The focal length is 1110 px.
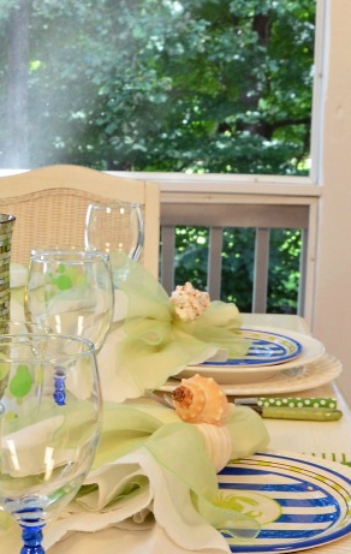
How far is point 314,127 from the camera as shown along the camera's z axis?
328cm

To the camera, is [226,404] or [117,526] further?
[226,404]

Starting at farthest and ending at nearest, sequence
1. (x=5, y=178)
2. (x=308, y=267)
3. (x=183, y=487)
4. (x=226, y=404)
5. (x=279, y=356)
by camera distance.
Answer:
(x=308, y=267), (x=5, y=178), (x=279, y=356), (x=226, y=404), (x=183, y=487)

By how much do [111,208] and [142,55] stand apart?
1.94 meters

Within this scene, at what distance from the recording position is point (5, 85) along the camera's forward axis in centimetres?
344

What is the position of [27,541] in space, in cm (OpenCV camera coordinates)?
(-10, 17, 71)

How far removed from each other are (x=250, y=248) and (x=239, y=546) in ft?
9.57

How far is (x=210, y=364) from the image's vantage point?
4.81 ft

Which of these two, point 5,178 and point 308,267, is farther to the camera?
point 308,267

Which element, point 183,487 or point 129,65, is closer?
point 183,487

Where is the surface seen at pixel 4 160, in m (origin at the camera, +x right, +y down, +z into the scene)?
(-0.53, -0.36, 3.46)

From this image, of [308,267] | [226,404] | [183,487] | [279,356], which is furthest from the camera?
[308,267]

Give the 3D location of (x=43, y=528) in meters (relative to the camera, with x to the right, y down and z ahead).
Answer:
(-0.09, 0.17, 0.76)

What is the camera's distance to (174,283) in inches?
141

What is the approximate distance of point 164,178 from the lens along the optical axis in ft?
11.0

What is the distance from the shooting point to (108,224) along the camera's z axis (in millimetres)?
1535

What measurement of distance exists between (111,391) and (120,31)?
89.4 inches

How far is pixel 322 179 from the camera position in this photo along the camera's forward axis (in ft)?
10.5

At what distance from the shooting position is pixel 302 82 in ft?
11.2

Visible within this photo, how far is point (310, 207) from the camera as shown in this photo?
10.6 ft

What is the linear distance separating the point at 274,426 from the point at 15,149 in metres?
2.33

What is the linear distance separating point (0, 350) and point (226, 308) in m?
0.81

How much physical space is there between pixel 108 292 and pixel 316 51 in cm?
228
